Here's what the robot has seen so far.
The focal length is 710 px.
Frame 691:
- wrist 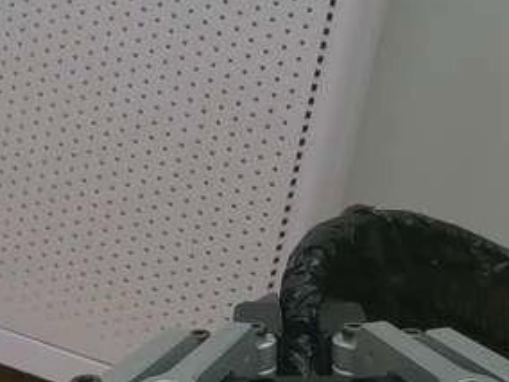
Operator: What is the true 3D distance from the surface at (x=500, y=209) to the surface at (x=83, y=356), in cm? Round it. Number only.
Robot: 69
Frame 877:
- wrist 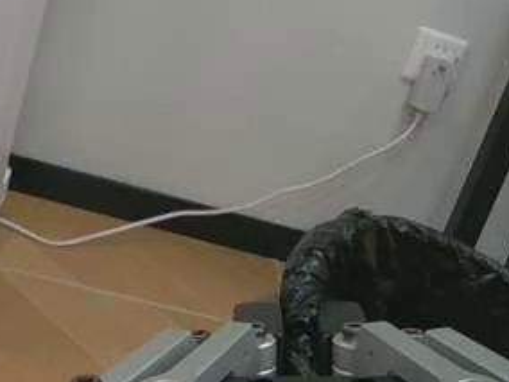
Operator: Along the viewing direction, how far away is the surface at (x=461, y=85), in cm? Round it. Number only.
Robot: 112
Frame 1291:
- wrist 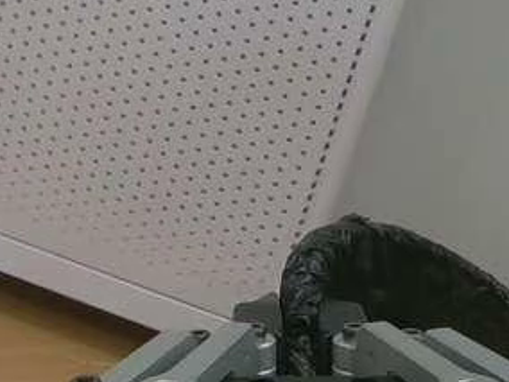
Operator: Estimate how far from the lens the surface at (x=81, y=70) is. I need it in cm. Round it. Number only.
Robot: 73
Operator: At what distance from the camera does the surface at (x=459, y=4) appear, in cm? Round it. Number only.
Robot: 109
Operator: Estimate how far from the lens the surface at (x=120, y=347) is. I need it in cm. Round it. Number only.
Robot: 84
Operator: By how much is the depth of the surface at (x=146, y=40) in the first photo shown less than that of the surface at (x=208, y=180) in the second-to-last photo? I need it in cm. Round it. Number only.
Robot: 42
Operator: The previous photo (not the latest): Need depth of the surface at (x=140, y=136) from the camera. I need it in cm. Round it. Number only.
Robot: 111
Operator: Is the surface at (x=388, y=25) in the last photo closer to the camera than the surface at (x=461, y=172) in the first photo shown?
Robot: Yes.
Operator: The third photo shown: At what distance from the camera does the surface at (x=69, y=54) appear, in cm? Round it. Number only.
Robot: 72
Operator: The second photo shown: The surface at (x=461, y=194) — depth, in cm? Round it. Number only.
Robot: 109
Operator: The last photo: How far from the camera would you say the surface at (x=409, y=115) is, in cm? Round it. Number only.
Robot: 116
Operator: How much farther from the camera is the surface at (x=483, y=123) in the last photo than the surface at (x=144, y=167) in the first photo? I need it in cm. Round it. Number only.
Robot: 38
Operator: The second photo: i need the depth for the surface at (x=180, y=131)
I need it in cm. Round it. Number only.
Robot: 111
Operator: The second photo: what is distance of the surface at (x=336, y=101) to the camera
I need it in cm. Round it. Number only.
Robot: 112
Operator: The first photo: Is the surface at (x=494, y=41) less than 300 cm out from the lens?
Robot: Yes.
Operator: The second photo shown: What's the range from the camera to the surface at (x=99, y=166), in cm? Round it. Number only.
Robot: 113
